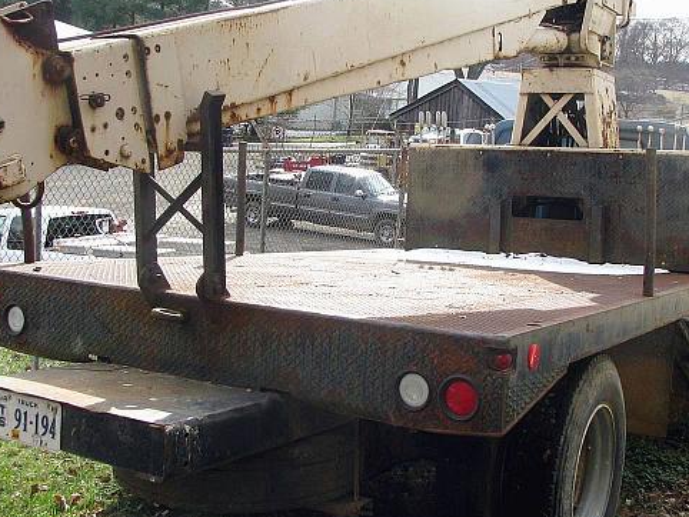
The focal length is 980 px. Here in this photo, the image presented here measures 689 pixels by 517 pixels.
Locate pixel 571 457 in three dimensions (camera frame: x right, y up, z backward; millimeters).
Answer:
(913, -804, -3948)

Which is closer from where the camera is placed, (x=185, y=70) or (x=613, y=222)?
(x=185, y=70)

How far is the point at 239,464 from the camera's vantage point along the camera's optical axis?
3774mm

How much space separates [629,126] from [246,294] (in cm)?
488

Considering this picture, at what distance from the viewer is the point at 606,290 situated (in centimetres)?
479

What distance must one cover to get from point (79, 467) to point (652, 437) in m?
3.31

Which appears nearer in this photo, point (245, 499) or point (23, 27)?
point (23, 27)

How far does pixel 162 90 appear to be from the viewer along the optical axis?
11.1ft

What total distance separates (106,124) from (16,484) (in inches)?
112

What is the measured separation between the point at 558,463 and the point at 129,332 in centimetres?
182

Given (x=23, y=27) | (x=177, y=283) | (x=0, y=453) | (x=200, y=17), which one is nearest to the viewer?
(x=23, y=27)

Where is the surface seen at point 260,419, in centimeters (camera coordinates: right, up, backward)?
(-30, -58, -354)

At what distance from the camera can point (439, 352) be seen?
3247 mm

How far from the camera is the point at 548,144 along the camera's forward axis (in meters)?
6.72

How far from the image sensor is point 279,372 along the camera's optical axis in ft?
12.0

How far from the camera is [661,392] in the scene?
5.51 metres

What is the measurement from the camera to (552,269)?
5716 mm

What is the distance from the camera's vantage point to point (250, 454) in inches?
139

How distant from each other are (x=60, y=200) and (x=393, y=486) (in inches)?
618

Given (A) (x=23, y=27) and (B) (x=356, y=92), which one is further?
(B) (x=356, y=92)

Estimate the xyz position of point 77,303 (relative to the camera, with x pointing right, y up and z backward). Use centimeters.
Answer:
(-115, -19, -425)

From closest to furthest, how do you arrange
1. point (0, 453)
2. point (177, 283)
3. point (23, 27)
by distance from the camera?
point (23, 27) → point (177, 283) → point (0, 453)

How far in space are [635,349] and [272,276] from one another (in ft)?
6.63
